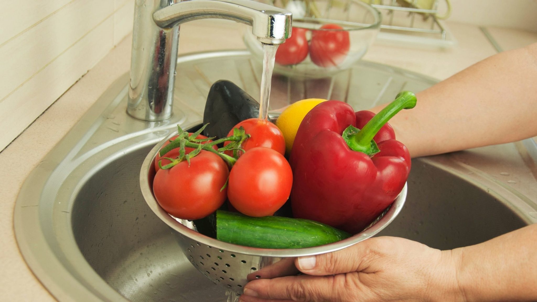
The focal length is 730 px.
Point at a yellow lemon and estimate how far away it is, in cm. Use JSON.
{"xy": [295, 119], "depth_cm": 73.4}
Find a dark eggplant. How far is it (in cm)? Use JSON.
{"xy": [227, 108], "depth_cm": 75.0}
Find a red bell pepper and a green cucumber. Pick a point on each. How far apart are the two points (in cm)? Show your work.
Red bell pepper: at (348, 164), depth ≈ 62.0 cm
Green cucumber: at (274, 231), depth ≈ 61.1 cm
Gap across the image ≈ 8.4 cm
Depth gap = 62.0 - 61.1 = 0.9 cm
Total distance = √(gap across the image² + depth gap²) = √(8.4² + 0.9²) = 8.4 cm
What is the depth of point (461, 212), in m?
0.850
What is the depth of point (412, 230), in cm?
90.3
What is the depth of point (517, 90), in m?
0.845
